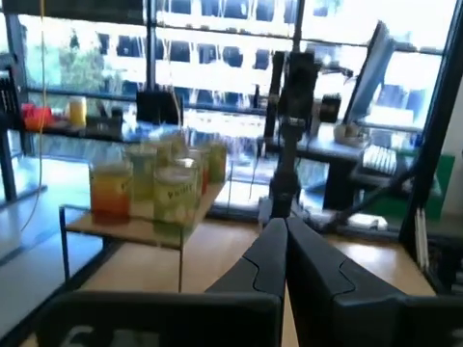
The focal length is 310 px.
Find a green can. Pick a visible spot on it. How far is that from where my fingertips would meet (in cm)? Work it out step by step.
Where the fingertips would meet: at (282, 231), depth ≈ 11.0 cm
Green can: at (140, 154), depth ≈ 60.9 cm
Forward = object depth - fingertip depth = 60.9 - 11.0 = 49.9 cm
Right of the fingertips ≈ -23.1 cm
Down from the fingertips ≈ -6.2 cm
Distance = sqrt(forward^2 + right^2 + down^2) = sqrt(49.9^2 + (-23.1)^2 + (-6.2)^2) = 55.3 cm
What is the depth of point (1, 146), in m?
2.525
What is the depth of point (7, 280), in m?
1.799
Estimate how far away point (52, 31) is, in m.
3.037
